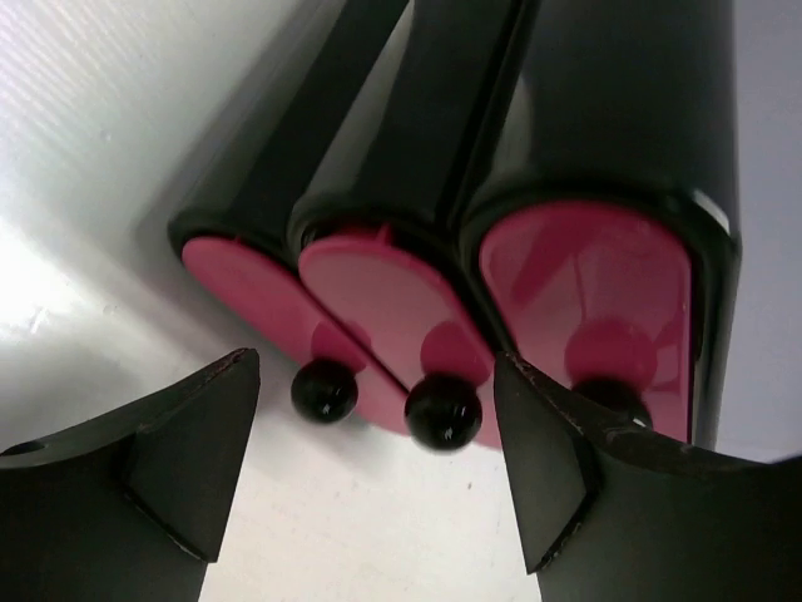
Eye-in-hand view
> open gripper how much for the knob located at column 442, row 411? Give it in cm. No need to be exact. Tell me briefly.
Probably around 3 cm.
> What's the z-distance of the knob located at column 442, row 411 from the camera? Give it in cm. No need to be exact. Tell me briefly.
Somewhere near 18 cm.
